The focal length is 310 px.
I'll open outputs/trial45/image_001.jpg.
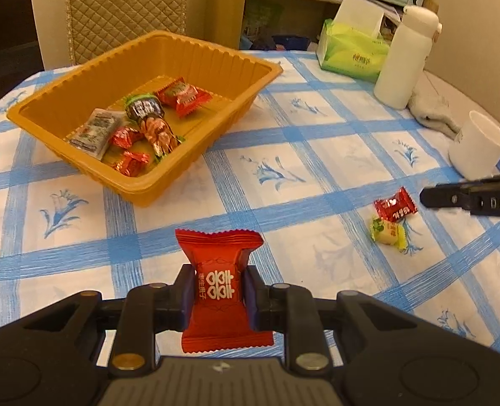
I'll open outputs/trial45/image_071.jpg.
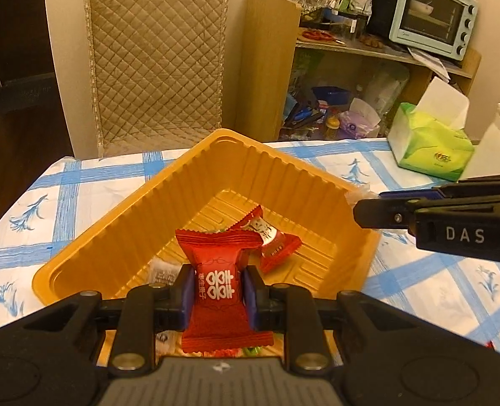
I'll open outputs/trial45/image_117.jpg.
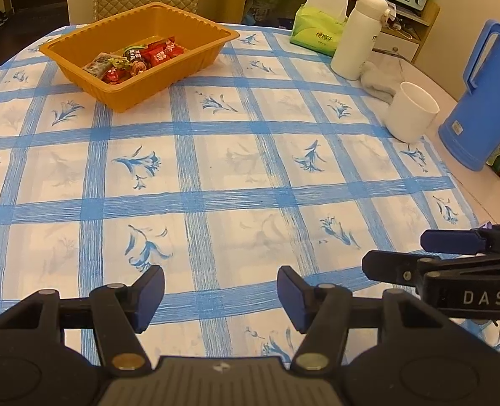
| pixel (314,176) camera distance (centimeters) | 40.7 |
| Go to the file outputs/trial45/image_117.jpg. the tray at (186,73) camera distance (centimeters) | 46.4 |
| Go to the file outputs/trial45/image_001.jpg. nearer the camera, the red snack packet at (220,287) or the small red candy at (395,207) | red snack packet |
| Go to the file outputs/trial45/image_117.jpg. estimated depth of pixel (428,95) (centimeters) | 47.8 |
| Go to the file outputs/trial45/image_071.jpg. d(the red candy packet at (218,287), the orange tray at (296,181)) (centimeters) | 21.9 |
